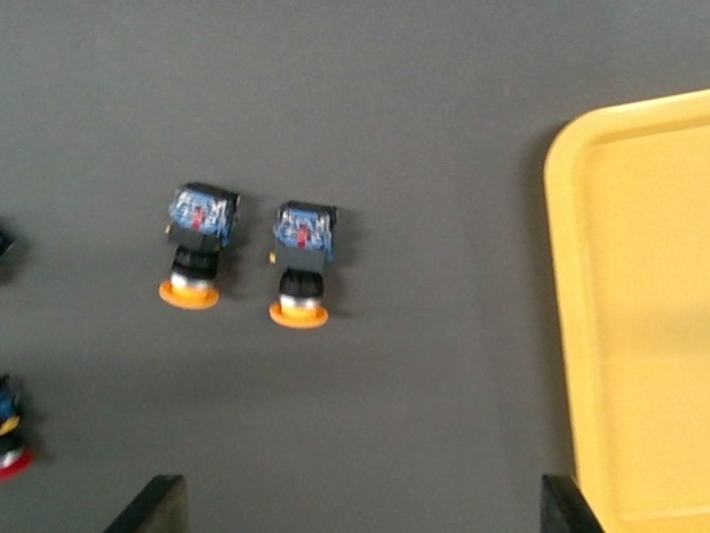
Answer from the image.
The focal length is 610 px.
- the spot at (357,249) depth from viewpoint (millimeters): 413
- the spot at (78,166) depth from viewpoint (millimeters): 425
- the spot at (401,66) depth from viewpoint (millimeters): 374
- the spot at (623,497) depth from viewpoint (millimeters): 436
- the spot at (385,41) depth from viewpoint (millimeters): 371
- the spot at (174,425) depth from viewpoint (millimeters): 478
